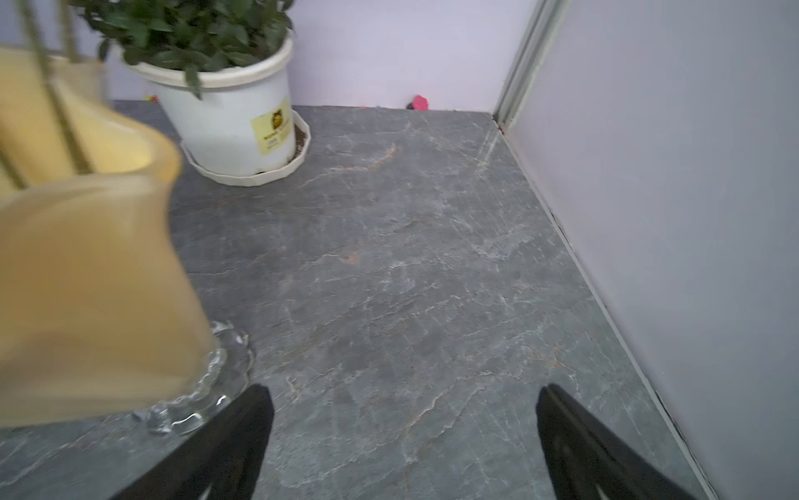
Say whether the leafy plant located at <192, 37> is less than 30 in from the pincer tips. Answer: Yes.
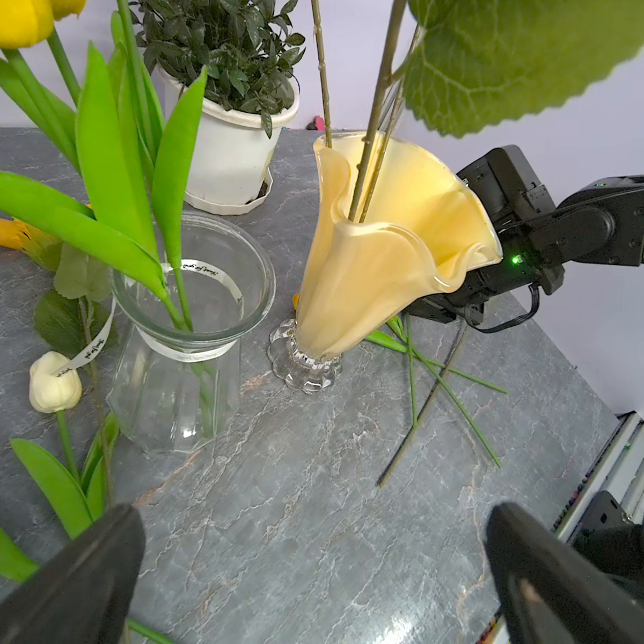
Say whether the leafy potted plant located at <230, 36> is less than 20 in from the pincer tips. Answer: Yes.
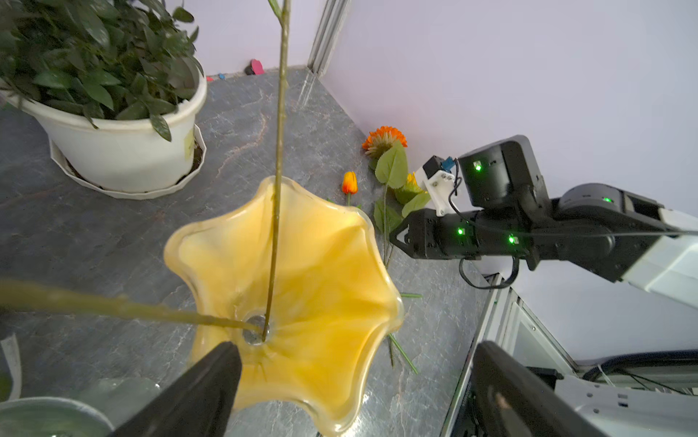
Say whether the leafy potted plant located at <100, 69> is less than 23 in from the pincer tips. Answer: Yes.
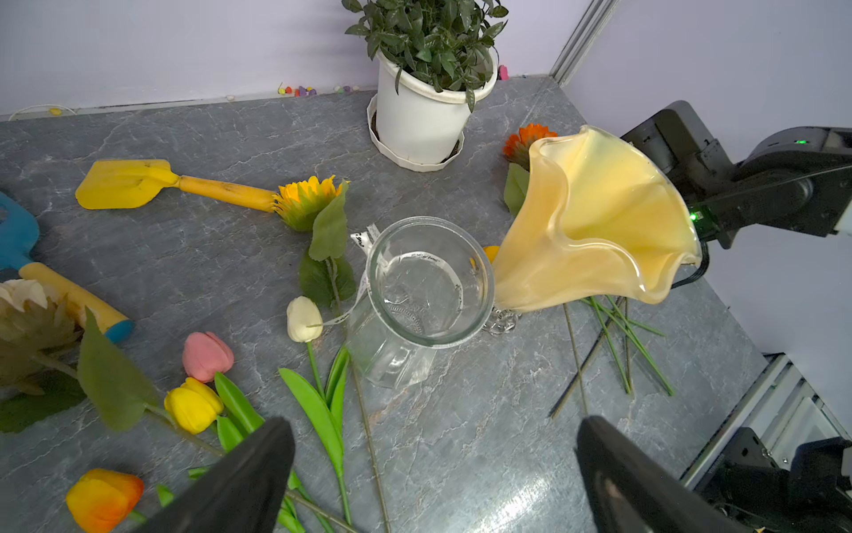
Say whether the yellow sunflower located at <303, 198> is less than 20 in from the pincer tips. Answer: Yes.
